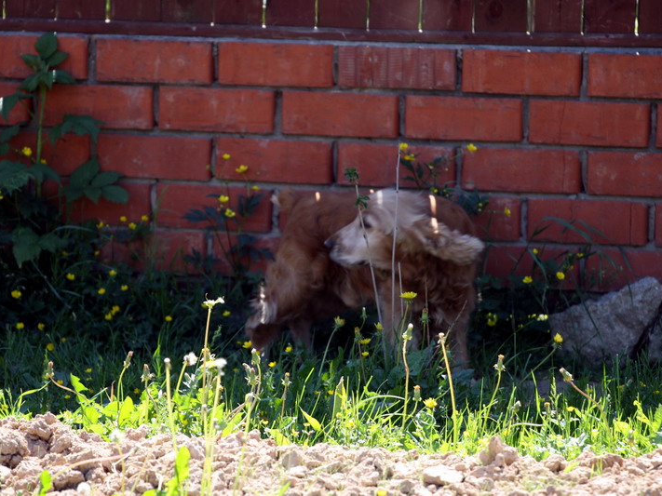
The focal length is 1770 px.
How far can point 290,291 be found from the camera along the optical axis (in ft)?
25.5

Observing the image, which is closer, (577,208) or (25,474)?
(25,474)

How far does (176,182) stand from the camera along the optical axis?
8.38m

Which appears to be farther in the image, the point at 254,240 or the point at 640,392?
the point at 254,240

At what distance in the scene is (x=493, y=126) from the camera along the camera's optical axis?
796 centimetres

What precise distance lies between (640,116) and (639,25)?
1.31 feet

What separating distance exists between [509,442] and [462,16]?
3207 mm

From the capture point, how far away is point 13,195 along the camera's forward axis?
8222 mm

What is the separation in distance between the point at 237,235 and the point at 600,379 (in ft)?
6.45

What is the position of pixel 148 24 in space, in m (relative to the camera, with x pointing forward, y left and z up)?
(8.20, 0.85, 1.04)

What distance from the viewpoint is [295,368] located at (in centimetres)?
669

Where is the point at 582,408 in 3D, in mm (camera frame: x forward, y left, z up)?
(5733, -814, -519)

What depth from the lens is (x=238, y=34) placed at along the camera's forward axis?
814cm

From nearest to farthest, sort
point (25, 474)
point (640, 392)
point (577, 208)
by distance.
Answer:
1. point (25, 474)
2. point (640, 392)
3. point (577, 208)

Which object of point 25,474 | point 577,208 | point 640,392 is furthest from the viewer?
point 577,208

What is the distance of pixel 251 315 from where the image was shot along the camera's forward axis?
7.96 m

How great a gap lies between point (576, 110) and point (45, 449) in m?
3.81

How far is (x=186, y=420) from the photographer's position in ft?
17.0

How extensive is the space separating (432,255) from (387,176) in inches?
43.5

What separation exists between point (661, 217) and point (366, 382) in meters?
2.45

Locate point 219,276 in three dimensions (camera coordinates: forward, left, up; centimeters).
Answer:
(826, 52, -13)

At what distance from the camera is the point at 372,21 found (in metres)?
8.04

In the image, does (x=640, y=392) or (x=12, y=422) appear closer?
(x=12, y=422)
